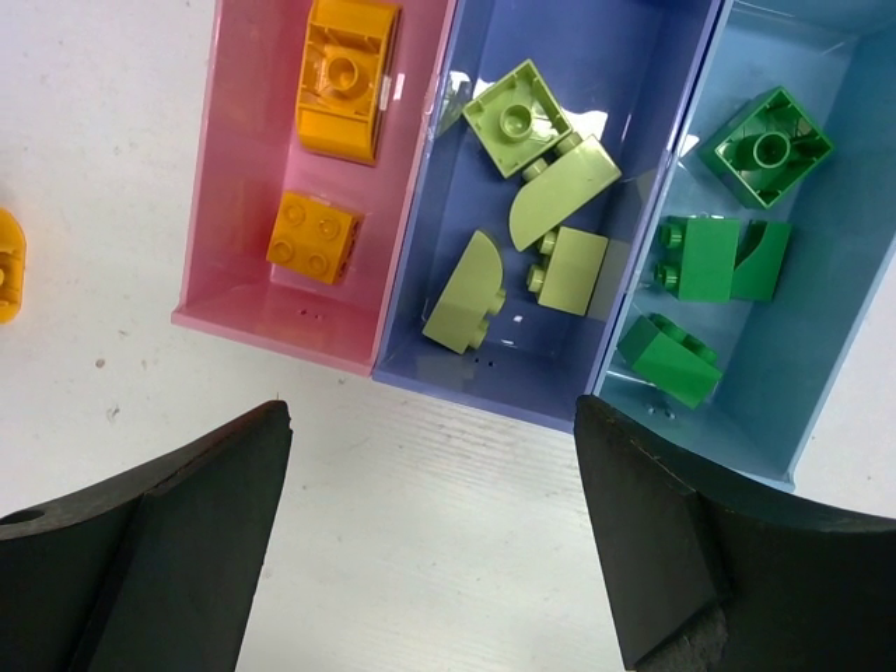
> Tell me whether the jaws would still fall short of the pink bin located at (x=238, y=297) once pushed 5 centimetres along their axis.
A. No
B. Yes
B.
> Is the pink bin on the left or right of the gripper as seen in the photo?
A. right
B. left
B.
